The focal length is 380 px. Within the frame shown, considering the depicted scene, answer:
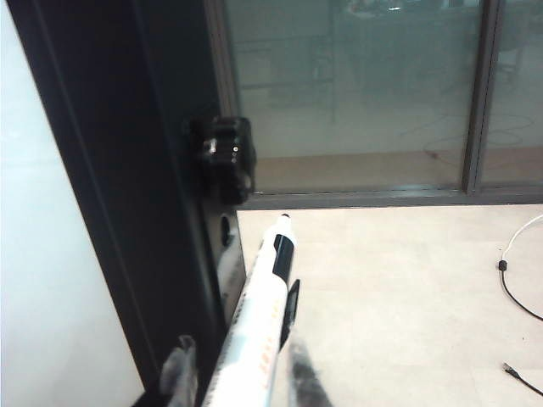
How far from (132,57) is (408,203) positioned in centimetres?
188.7

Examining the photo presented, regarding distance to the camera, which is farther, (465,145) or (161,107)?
(465,145)

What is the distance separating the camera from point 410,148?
5.732ft

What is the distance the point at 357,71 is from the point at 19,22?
166.4cm

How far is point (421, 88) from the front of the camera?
1.62 metres

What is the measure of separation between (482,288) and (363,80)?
3.034 feet

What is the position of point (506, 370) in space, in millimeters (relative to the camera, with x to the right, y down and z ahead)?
(610, 448, 1026)

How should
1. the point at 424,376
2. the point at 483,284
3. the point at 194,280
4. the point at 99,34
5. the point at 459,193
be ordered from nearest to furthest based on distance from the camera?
1. the point at 99,34
2. the point at 194,280
3. the point at 424,376
4. the point at 483,284
5. the point at 459,193

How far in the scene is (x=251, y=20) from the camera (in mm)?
1562

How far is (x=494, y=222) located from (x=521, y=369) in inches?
31.47

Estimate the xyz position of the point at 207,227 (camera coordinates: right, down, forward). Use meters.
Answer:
(-0.017, 0.006, 0.095)

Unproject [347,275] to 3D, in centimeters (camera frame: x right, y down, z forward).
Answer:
(26.6, 27.3, 144.5)

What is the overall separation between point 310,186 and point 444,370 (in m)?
1.03

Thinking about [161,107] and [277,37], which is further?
[277,37]

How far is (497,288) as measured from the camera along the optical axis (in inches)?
51.71

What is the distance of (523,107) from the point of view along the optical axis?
1.61m

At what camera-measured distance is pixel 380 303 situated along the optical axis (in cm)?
129.8

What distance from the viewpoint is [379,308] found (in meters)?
1.28

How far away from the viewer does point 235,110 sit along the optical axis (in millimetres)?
1725

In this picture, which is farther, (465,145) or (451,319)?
(465,145)

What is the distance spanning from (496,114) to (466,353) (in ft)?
3.40

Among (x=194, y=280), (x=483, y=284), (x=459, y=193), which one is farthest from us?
(x=459, y=193)

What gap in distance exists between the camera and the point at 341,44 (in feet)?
5.15
